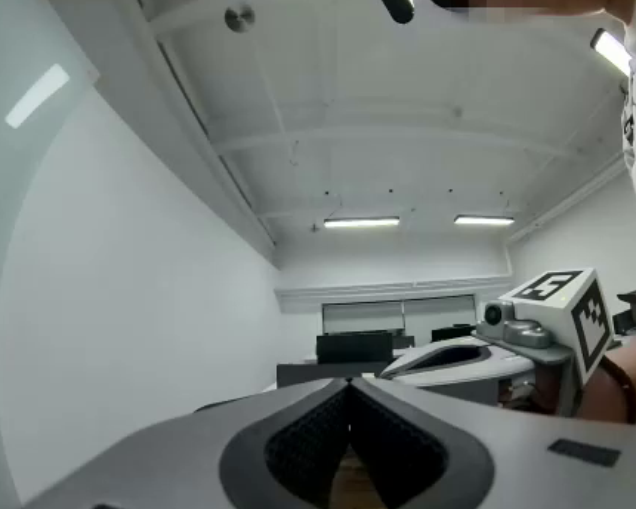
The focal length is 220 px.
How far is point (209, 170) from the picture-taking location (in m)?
2.822

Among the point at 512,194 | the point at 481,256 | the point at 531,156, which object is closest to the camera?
the point at 531,156

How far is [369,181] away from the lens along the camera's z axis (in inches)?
143.47

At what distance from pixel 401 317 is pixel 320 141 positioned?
4.078 m

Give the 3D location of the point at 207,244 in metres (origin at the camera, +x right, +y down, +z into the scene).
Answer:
(-1.255, -0.115, 2.456)

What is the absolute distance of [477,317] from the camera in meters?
4.443

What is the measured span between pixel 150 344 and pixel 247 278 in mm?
2005

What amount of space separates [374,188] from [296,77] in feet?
7.407

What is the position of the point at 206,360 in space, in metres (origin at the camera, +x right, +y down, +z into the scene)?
(-1.191, 1.085, 2.111)

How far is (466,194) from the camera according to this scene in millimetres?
3698

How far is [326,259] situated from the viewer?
506.2cm

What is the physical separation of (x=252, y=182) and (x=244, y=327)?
2403 millimetres

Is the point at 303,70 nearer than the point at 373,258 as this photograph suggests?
Yes

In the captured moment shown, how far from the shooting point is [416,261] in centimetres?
466.7

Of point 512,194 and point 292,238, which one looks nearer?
point 512,194

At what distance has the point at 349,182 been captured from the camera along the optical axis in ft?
12.187

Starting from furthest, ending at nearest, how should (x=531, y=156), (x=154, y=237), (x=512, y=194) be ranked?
1. (x=512, y=194)
2. (x=531, y=156)
3. (x=154, y=237)

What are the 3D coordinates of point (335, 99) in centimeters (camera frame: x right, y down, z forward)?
(15.6, -181.7, 233.2)

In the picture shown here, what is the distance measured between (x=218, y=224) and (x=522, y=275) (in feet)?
19.404

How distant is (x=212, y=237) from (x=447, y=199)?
13.480ft

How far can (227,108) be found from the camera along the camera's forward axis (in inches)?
95.81

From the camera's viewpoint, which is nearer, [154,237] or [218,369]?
[154,237]

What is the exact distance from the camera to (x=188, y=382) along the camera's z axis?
177.2cm
